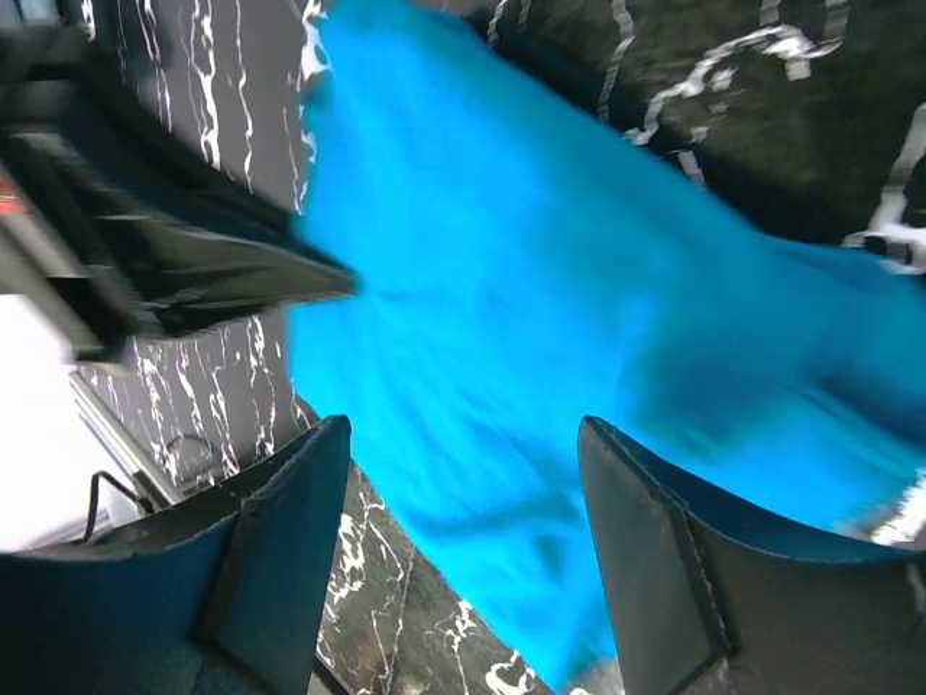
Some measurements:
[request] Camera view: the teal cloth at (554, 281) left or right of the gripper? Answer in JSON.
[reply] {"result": "right"}
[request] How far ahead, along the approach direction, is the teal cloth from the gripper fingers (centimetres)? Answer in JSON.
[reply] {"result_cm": 5.1}
